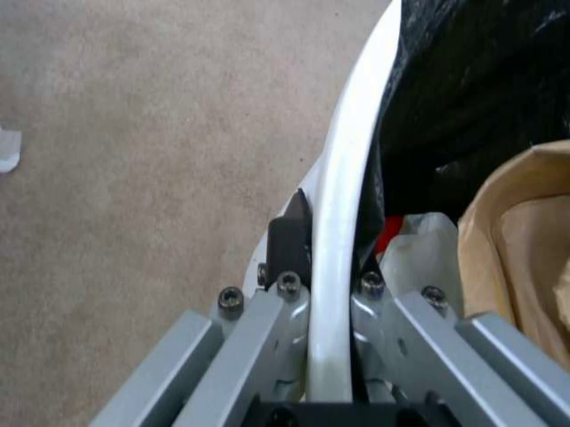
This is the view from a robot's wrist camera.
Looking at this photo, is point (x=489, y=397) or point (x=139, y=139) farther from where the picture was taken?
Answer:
point (x=139, y=139)
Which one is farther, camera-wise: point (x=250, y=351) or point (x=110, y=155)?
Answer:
point (x=110, y=155)
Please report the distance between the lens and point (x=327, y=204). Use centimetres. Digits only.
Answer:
10.2
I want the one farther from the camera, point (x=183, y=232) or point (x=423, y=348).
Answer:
point (x=183, y=232)
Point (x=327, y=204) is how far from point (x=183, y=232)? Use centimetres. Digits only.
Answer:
46.0
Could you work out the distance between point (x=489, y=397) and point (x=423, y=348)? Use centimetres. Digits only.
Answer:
1.6
